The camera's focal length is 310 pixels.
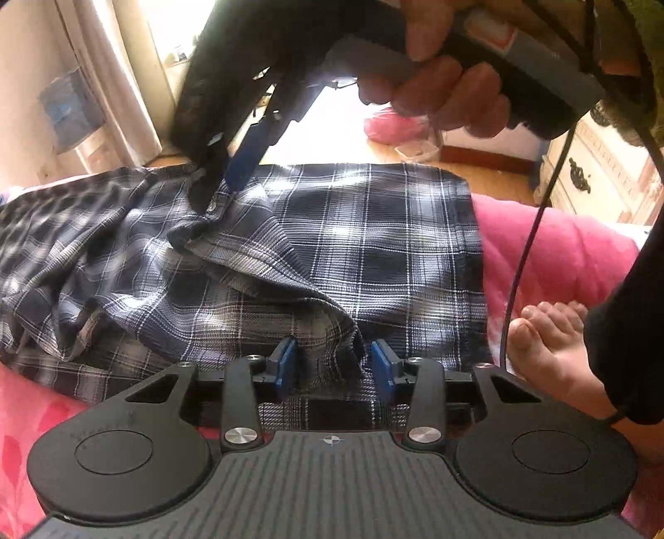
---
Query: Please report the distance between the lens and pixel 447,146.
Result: 1032 mm
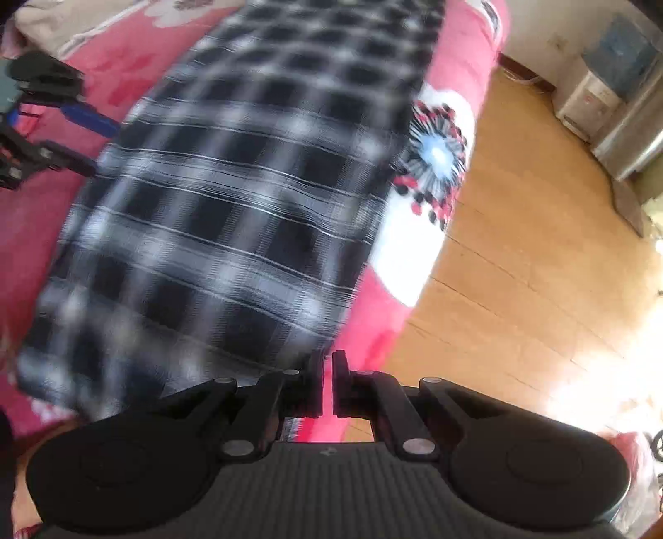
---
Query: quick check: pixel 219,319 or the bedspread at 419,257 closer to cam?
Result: Pixel 219,319
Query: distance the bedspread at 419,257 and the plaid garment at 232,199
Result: 141 mm
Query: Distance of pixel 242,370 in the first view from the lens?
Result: 93 mm
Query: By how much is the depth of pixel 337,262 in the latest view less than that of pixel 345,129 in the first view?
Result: 1158 mm
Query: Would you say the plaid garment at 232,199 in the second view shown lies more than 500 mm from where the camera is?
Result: Nope
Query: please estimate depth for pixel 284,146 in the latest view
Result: 222 mm
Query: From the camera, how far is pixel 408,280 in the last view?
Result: 219 mm
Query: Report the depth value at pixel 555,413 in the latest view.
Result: 670 mm
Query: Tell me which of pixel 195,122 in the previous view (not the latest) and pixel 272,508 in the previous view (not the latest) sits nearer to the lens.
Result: Pixel 272,508 in the previous view (not the latest)
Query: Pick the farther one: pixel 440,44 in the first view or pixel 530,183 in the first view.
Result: Pixel 530,183 in the first view
